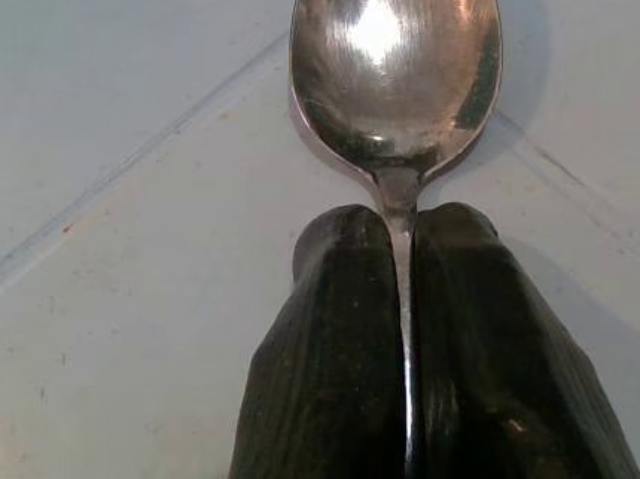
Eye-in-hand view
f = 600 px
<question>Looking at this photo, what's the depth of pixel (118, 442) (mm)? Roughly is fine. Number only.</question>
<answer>97</answer>
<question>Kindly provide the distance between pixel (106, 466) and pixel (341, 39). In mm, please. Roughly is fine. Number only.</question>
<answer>84</answer>
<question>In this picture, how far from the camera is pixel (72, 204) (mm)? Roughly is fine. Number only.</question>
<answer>115</answer>
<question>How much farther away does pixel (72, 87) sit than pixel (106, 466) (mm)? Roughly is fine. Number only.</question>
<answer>31</answer>
